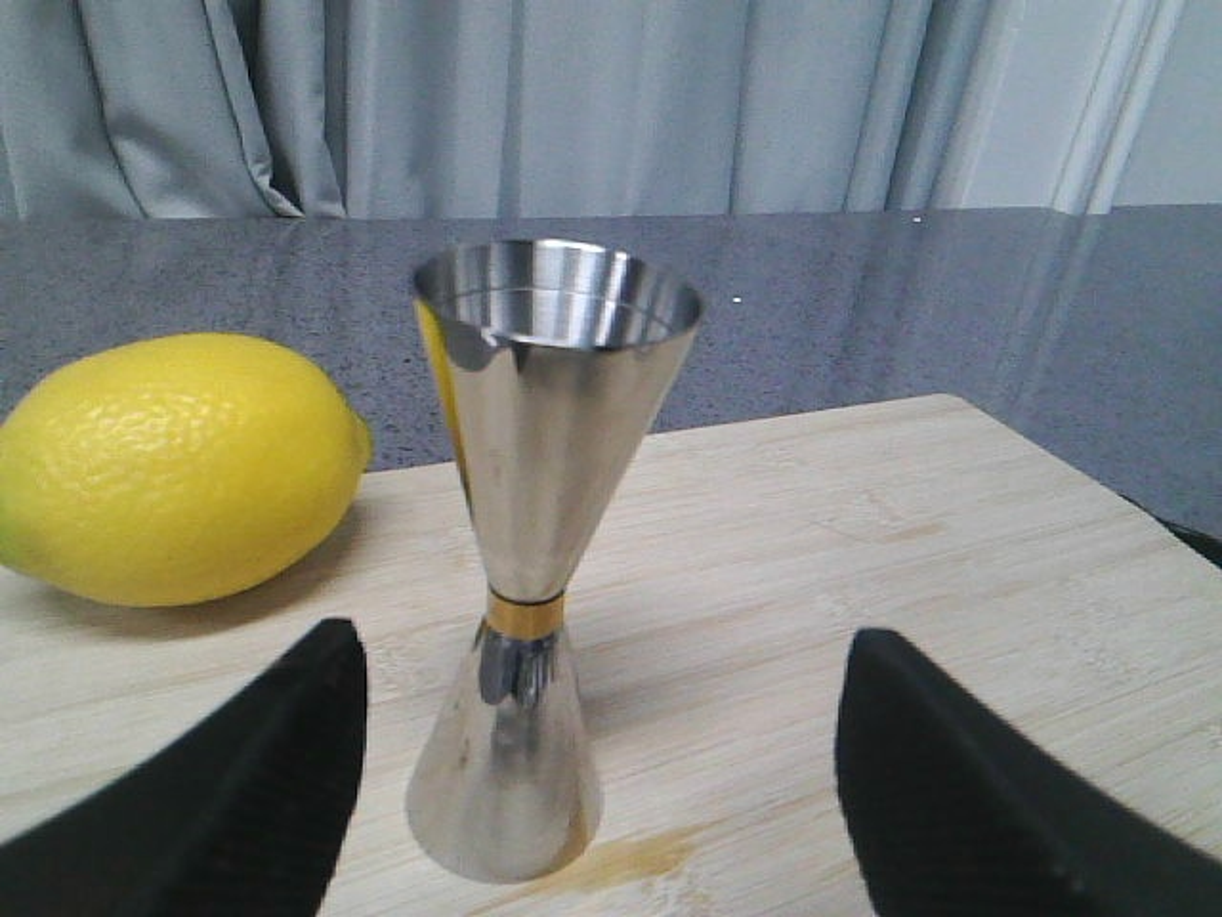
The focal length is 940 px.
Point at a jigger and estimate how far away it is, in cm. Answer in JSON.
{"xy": [569, 304], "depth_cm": 16.2}
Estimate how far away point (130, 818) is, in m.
0.071
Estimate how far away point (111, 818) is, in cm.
7.1
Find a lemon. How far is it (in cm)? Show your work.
Position in the image: (176, 467)
Endpoints: (185, 335), (185, 602)
Apparent span = 602 - 335 = 267 px
Actual span ≈ 6.5 cm
Distance from the camera = focal length × actual span / apparent span = 940 × 6.5 / 267 = 22.9 cm
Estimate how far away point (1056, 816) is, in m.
0.075
